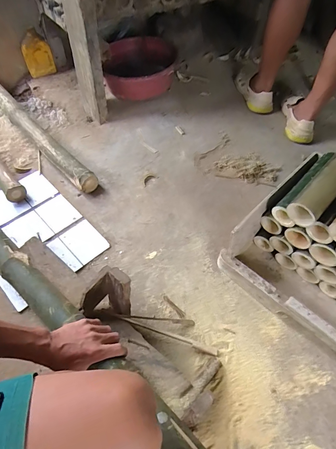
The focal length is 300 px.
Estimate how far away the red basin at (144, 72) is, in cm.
119.9
